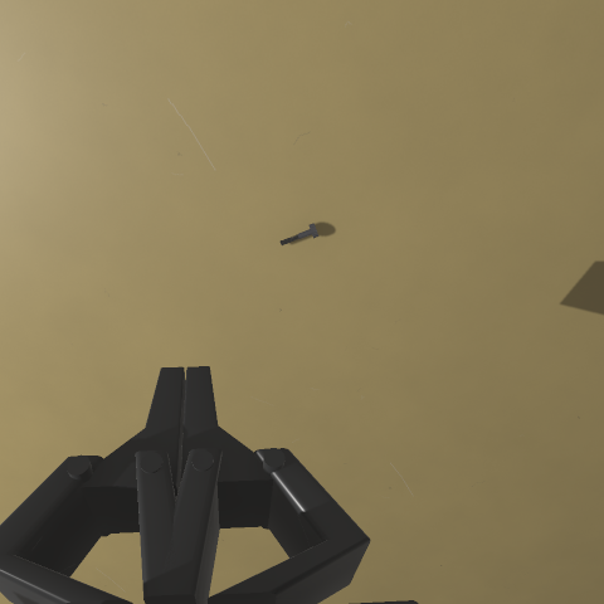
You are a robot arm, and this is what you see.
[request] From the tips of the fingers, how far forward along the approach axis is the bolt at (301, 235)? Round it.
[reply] 4 inches
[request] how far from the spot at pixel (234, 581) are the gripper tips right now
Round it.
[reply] 12 inches
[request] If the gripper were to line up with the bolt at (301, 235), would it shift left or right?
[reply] right
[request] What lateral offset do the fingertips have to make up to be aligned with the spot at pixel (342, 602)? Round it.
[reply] right by 4 inches
